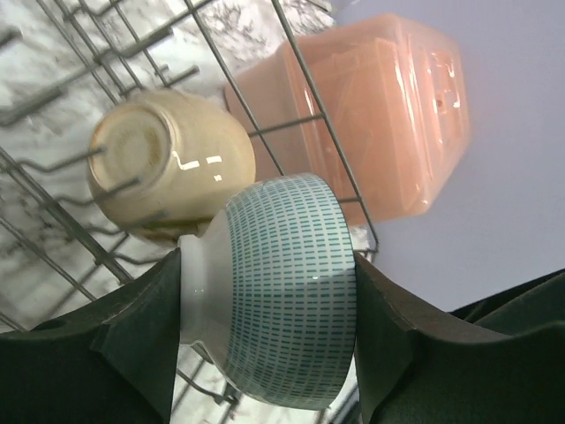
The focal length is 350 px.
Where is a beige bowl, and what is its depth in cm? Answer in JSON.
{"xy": [169, 139], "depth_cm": 19.9}
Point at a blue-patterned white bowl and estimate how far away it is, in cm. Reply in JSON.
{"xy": [269, 293], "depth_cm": 12.2}
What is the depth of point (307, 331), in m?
0.120
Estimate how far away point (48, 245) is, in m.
0.256
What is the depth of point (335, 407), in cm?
57.9
